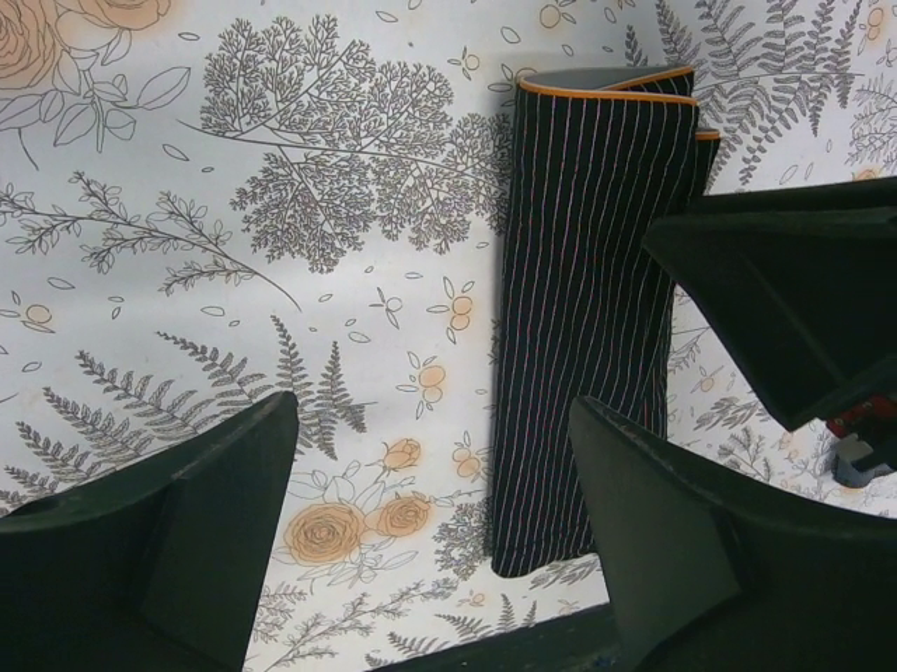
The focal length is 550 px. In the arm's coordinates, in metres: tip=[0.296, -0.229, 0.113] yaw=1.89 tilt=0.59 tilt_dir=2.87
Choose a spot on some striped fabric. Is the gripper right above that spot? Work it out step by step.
Striped fabric: pixel (611, 153)
Spot straight below the gripper: (356, 302)
Offset right in the picture ≈ 0.092 m
Offset up in the picture ≈ 0.060 m
Picture right, in the arm's axes = (cos(yaw), sin(yaw)) = (cos(1.89), sin(1.89)) = (-0.314, 0.949)
Picture up, in the arm's axes = (-sin(yaw), cos(yaw)) = (-0.949, -0.314)
Move = offset right * picture right + offset up * picture up = 0.092 * (-0.314, 0.949) + 0.060 * (-0.949, -0.314) = (-0.086, 0.068) m
Target = tip + move = (0.296, -0.229) + (-0.086, 0.068) = (0.210, -0.161) m
Distance to move = sqrt((-0.086)^2 + 0.068^2) = 0.110 m
Lined up (within 0.02 m)? 0.110 >= 0.02, so no
